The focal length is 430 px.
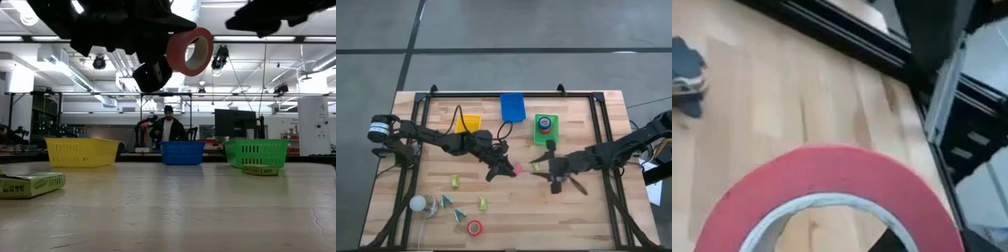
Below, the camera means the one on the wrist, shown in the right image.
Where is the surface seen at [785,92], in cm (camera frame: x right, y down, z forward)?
(-4.9, -3.0, 41.0)

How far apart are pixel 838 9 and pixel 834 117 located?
0.168 meters

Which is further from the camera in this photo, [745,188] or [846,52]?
[846,52]

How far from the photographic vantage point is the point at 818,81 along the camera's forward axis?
45.3 centimetres

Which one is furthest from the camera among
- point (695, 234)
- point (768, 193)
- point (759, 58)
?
point (759, 58)

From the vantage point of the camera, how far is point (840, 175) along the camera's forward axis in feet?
0.271

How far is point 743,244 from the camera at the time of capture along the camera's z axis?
85 millimetres

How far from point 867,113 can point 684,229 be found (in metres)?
0.253

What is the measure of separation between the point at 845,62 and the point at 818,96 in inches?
3.89

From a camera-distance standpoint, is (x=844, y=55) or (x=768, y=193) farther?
(x=844, y=55)

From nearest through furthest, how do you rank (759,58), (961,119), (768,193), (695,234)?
(768,193) < (695,234) < (759,58) < (961,119)

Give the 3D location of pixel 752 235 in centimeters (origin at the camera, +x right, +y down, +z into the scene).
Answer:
(-1.7, 2.2, 8.5)

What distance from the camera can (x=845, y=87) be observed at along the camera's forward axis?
0.477 metres

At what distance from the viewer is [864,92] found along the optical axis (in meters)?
0.496

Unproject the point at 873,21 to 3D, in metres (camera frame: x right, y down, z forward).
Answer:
(0.049, -0.145, 0.613)

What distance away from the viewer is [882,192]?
0.081 m

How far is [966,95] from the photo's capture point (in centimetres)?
61.8

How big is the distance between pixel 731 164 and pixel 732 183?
0.053 feet

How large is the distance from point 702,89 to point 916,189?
27.5 cm

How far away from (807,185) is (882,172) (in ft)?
0.049

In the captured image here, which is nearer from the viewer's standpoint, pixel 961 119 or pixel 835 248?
pixel 835 248

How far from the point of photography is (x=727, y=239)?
0.086 meters

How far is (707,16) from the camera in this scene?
419 millimetres
